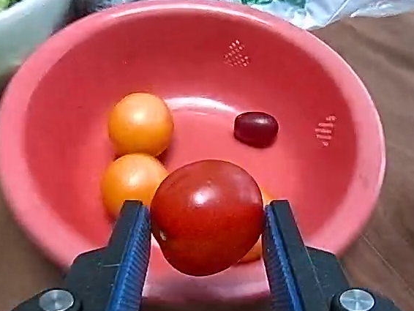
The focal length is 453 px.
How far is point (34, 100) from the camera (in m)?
0.225
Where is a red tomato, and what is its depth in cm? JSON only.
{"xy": [206, 217], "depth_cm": 11.2}
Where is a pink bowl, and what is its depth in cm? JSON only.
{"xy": [87, 70], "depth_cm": 26.5}
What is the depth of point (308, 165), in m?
0.257
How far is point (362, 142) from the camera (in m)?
0.219
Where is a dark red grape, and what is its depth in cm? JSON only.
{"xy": [256, 128], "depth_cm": 27.5}
